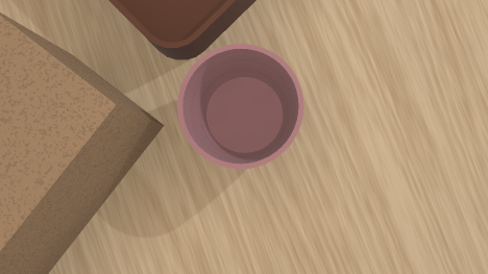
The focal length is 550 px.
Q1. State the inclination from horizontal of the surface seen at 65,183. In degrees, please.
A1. Around 90°

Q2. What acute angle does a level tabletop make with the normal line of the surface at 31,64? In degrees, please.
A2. Around 90°

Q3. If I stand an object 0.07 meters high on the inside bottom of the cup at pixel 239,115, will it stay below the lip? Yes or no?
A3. No

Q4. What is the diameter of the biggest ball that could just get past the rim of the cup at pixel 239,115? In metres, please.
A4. Around 0.05 meters

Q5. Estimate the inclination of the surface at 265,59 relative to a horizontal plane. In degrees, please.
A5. Around 84°

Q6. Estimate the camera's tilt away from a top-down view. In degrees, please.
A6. Around 4°

